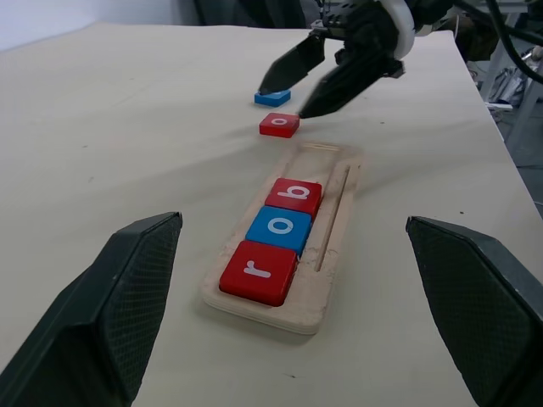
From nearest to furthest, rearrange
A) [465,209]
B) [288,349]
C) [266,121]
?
[288,349]
[465,209]
[266,121]

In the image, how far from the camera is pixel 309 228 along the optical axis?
189 mm

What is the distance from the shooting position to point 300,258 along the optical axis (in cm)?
17.6

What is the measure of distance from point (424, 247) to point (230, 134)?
248 mm

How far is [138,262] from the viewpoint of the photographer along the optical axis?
0.07 m

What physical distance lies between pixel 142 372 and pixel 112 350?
16 mm

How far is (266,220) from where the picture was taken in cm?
19.2

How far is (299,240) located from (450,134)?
0.20 meters

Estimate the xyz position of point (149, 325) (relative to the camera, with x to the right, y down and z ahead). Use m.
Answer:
(-0.028, 0.028, 0.077)

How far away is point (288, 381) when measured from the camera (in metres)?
0.14

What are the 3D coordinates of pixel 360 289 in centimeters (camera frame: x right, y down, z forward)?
(4.7, 4.4, 17.5)

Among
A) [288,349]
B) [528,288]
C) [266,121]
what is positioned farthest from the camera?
[266,121]

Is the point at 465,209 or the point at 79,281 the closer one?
the point at 79,281

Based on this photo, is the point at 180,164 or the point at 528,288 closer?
the point at 528,288

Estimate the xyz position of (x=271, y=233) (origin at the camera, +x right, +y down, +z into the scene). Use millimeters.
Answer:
(0, 15, 183)

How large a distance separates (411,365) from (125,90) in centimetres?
42.8

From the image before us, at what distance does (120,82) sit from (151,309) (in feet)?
1.47

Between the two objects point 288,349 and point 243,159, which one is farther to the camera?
point 243,159

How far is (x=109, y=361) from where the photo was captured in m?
0.06

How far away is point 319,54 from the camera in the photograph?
31.4 cm

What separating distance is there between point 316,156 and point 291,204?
0.08m

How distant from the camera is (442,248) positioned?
8.4cm

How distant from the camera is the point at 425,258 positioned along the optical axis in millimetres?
93
